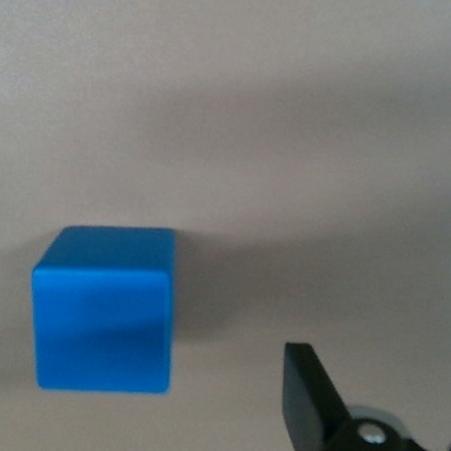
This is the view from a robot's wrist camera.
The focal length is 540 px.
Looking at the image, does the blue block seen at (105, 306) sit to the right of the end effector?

No.

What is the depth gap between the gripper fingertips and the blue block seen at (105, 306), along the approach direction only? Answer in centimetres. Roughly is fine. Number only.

3

